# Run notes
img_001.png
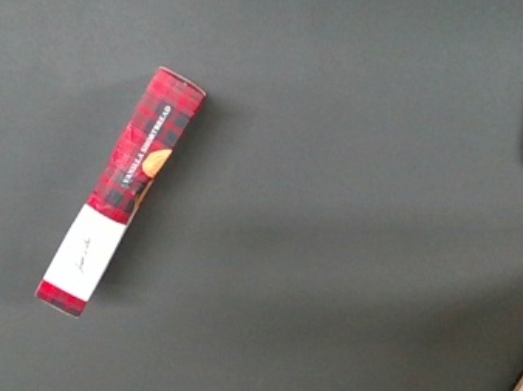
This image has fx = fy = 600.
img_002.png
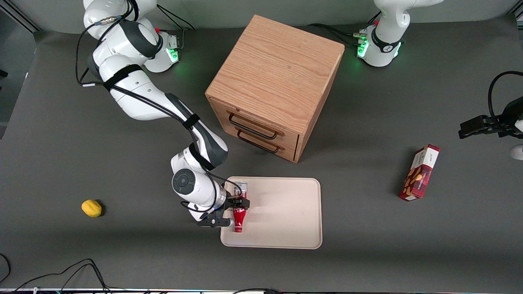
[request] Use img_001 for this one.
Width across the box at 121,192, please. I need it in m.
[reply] Approximately 0.04 m.
